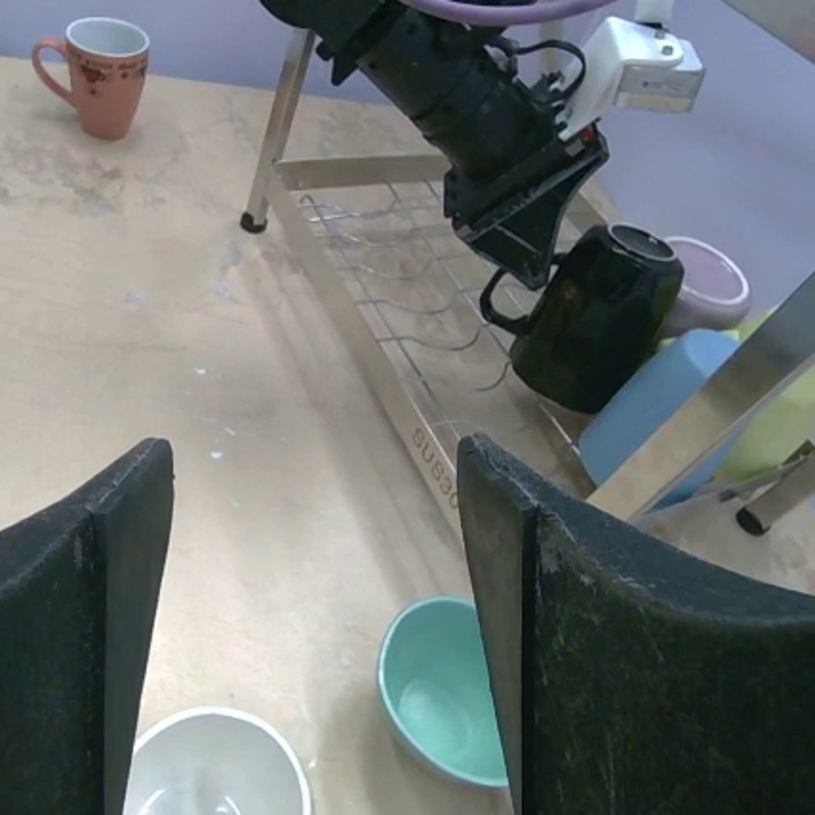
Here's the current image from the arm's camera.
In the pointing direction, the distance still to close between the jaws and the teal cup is 0.036 m.
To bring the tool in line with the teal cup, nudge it right.
